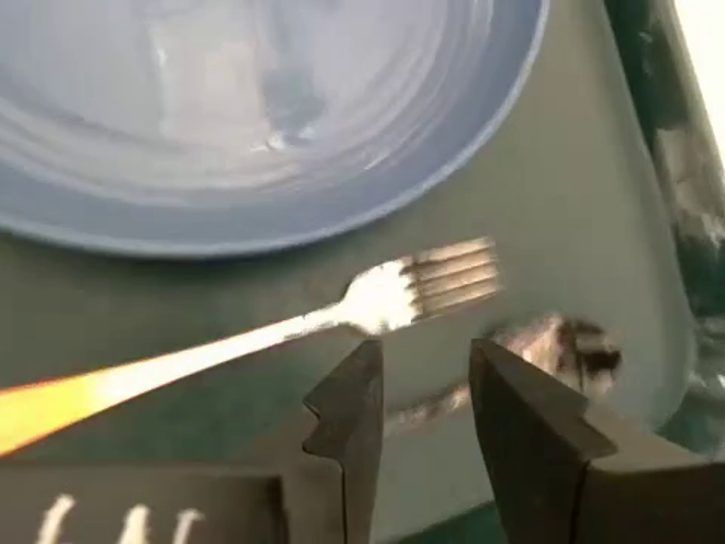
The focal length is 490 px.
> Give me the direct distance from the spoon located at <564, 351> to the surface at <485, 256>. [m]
approx 0.046m
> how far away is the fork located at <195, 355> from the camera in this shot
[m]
It's 0.153m away.
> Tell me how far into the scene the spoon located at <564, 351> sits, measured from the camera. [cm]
About 17.7cm from the camera.
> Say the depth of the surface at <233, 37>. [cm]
17.1cm or so.
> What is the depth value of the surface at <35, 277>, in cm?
Its depth is about 14.5cm.
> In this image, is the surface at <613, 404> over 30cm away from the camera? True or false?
false
